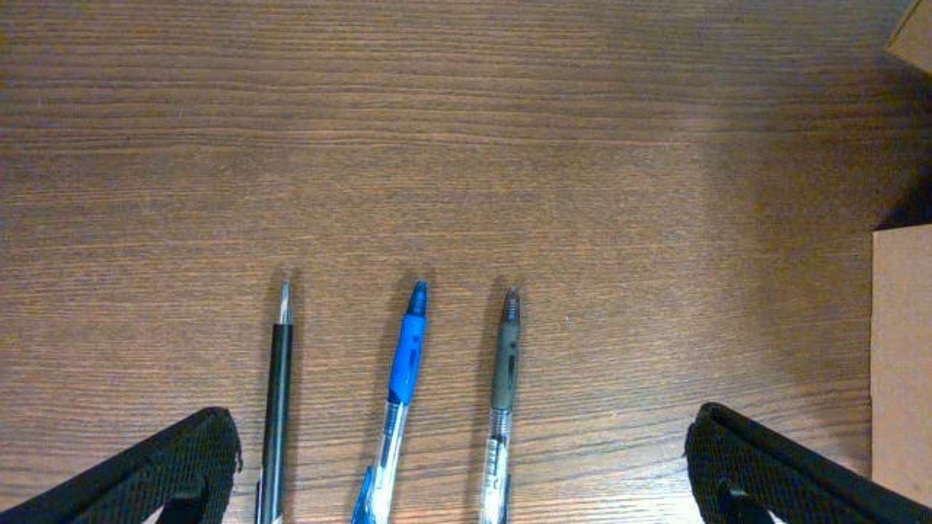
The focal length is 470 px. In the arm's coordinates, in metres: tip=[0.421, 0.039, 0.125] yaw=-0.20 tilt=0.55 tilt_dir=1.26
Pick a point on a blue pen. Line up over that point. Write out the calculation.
Blue pen: pixel (405, 386)
Going straight down, the gripper lands at: (446, 357)
Error right in the image ≈ -0.019 m
Error up in the image ≈ -0.012 m
Image right, in the arm's axes = (cos(yaw), sin(yaw)) = (cos(-0.20), sin(-0.20)) = (0.980, -0.199)
Image up, in the arm's axes = (-sin(yaw), cos(yaw)) = (0.199, 0.980)
Move = error right · image right + error up · image up = -0.019 · (0.980, -0.199) + (-0.012) · (0.199, 0.980) = (-0.021, -0.008) m
Target = tip + move = (0.421, 0.039) + (-0.021, -0.008) = (0.400, 0.031) m
Distance to move = √((-0.021)² + (-0.008)²) = 0.022 m
Lined up to begin with (within 0.02 m)? 0.022 ≥ 0.02, so no
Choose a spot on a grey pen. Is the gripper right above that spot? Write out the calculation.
Grey pen: pixel (503, 379)
Going straight down, the gripper lands at: (446, 357)
Error right in the image ≈ 0.026 m
Error up in the image ≈ -0.009 m
Image right, in the arm's axes = (cos(yaw), sin(yaw)) = (cos(-0.20), sin(-0.20)) = (0.980, -0.199)
Image up, in the arm's axes = (-sin(yaw), cos(yaw)) = (0.199, 0.980)
Move = error right · image right + error up · image up = 0.026 · (0.980, -0.199) + (-0.009) · (0.199, 0.980) = (0.024, -0.014) m
Target = tip + move = (0.421, 0.039) + (0.024, -0.014) = (0.445, 0.025) m
Distance to move = √(0.024² + (-0.014)²) = 0.028 m
Lined up (within 0.02 m)? 0.028 ≥ 0.02, so no
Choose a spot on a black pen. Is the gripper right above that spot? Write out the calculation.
Black pen: pixel (277, 393)
Going straight down, the gripper lands at: (446, 357)
Error right in the image ≈ -0.077 m
Error up in the image ≈ -0.016 m
Image right, in the arm's axes = (cos(yaw), sin(yaw)) = (cos(-0.20), sin(-0.20)) = (0.980, -0.199)
Image up, in the arm's axes = (-sin(yaw), cos(yaw)) = (0.199, 0.980)
Move = error right · image right + error up · image up = -0.077 · (0.980, -0.199) + (-0.016) · (0.199, 0.980) = (-0.079, 0.000) m
Target = tip + move = (0.421, 0.039) + (-0.079, 0.000) = (0.342, 0.039) m
Distance to move = √((-0.079)² + 0.000²) = 0.079 m
Lined up (within 0.02 m)? 0.079 ≥ 0.02, so no
